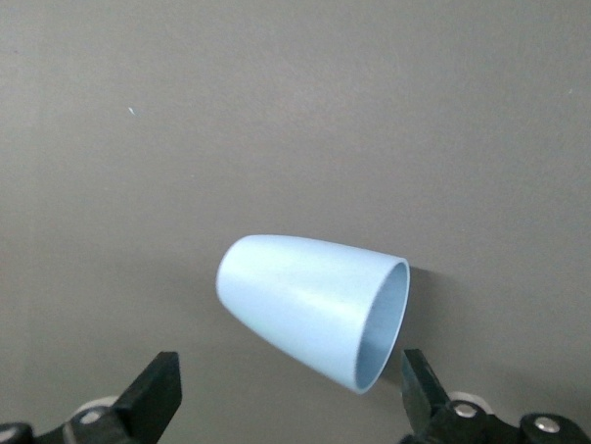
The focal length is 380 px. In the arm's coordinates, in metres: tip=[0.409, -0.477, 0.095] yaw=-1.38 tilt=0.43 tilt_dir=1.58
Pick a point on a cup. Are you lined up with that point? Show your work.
Cup: pixel (313, 310)
Where the gripper would land: (318, 355)
Error right in the image ≈ -0.003 m
Error up in the image ≈ 0.023 m
Image right, in the arm's axes = (cos(yaw), sin(yaw)) = (cos(-1.38), sin(-1.38)) = (0.190, -0.982)
Image up, in the arm's axes = (-sin(yaw), cos(yaw)) = (0.982, 0.190)
Move = error right * image right + error up * image up = -0.003 * (0.190, -0.982) + 0.023 * (0.982, 0.190) = (0.022, 0.007) m
Target = tip + move = (0.409, -0.477) + (0.022, 0.007) = (0.431, -0.470) m
Length of the move = sqrt(0.022^2 + 0.007^2) = 0.023 m
Lined up (within 0.02 m)? 0.023 >= 0.02, so no
